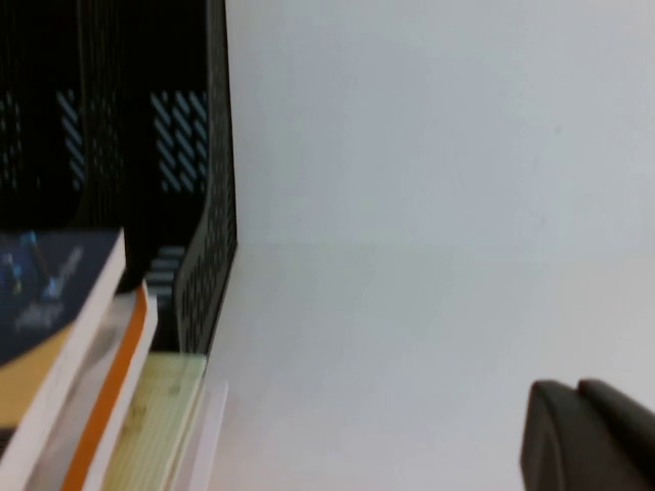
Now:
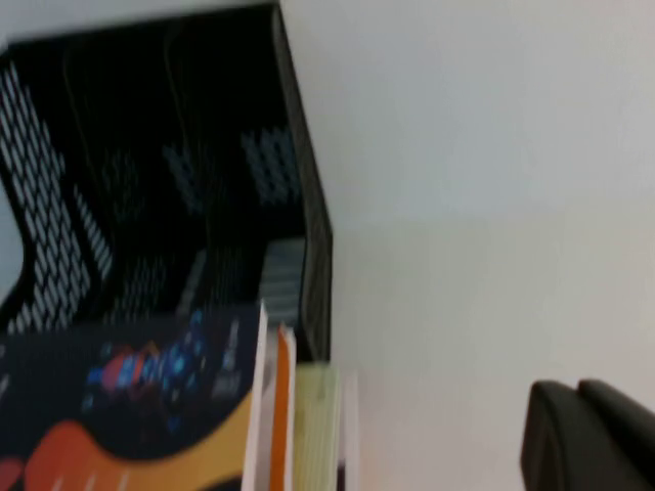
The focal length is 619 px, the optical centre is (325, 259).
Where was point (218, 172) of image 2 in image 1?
[116, 130]
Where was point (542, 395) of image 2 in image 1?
on the gripper
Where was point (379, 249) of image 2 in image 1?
[288, 261]
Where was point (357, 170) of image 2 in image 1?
[277, 165]
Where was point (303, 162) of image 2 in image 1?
[216, 132]
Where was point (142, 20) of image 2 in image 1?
out of view
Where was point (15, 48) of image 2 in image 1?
out of view
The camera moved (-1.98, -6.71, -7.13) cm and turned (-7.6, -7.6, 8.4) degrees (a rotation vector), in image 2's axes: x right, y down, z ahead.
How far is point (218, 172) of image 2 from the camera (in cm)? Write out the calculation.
In image 1: (116, 130)
Lens distortion: small
Without the rotation = (116, 130) rotated by (7.6, 7.6, -8.4) degrees = (176, 75)
Disparity in y = 75 − 172 = -97 px
Pixels from centre = 75 − 259 = -184 px
Depth = (focal length × move down − pixels from centre × move ahead) ÷ disparity = (619 × (-6.71) − (-184) × (-7.13)) ÷ (-97) = (-4153.49 − 1311.92) ÷ (-97) = -5465.41 ÷ (-97) = 56.3 cm
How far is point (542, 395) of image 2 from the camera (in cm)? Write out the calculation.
In image 1: it moves with the camera, so can't triangulate
Estimated depth ≈ 10.9 cm
